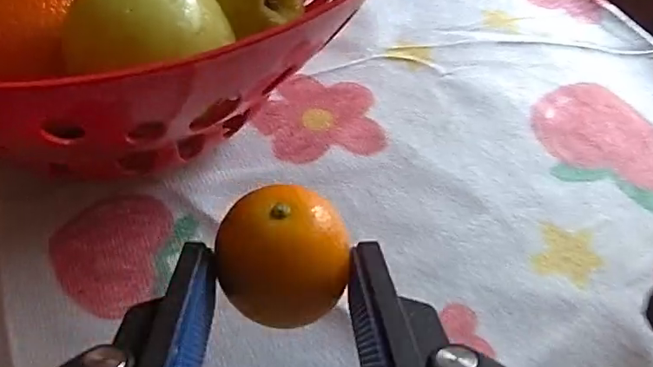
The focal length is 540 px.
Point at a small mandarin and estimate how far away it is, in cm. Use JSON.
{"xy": [284, 254], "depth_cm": 10.8}
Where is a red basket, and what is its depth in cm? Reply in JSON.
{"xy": [152, 111], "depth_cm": 11.9}
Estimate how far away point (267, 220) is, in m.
0.11
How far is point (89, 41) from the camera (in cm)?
13.3
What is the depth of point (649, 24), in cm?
108.3
